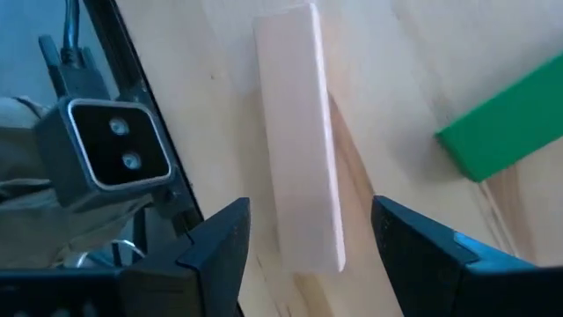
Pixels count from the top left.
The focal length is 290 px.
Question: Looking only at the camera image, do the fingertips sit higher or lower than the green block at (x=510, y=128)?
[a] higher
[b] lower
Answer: [b] lower

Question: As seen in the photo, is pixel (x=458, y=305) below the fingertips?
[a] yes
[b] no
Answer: [a] yes

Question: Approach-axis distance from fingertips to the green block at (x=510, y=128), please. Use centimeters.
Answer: 0.7 centimeters

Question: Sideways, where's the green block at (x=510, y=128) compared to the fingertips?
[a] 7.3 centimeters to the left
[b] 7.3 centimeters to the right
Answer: [b] 7.3 centimeters to the right

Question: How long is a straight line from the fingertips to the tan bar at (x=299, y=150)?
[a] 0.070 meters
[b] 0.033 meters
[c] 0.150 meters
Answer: [b] 0.033 meters

